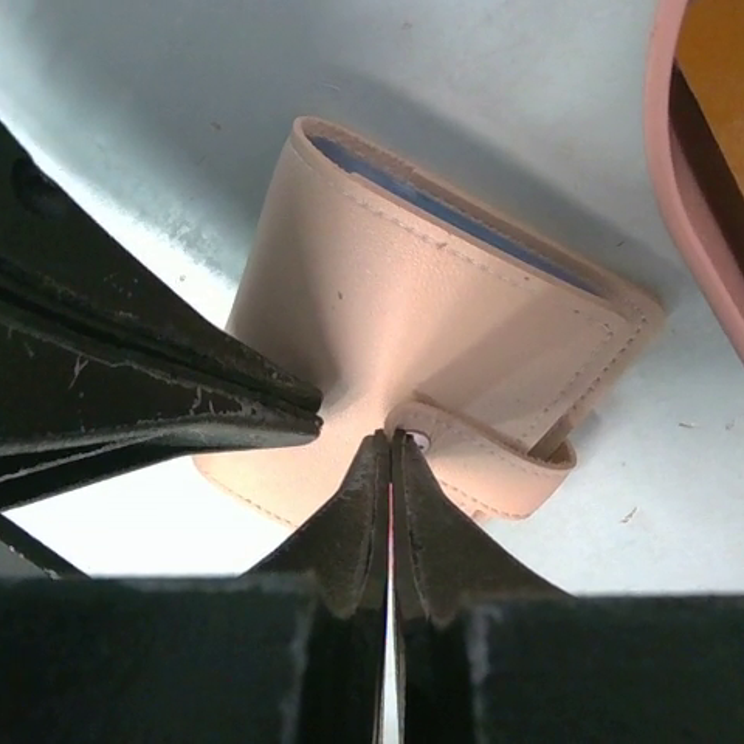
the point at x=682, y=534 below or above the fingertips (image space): below
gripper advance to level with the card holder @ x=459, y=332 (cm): 0.8
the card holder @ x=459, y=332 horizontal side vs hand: right
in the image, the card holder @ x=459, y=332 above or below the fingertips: above
